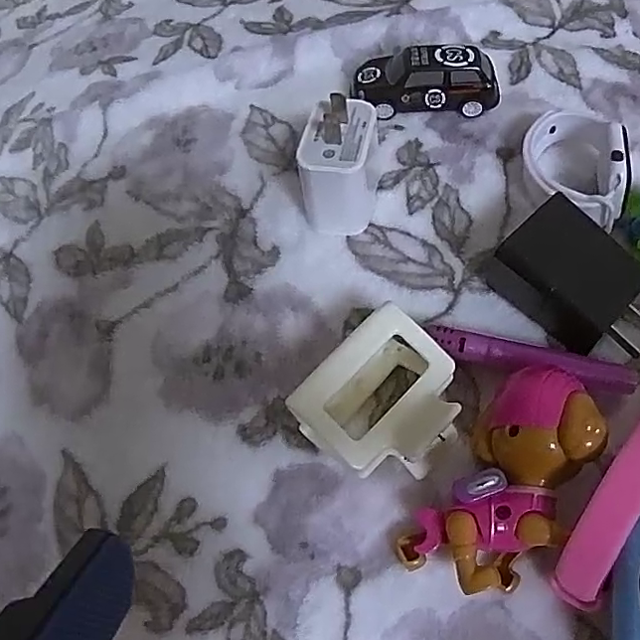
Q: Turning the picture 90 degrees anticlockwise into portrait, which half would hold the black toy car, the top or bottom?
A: top
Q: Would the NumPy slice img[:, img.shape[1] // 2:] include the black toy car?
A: yes
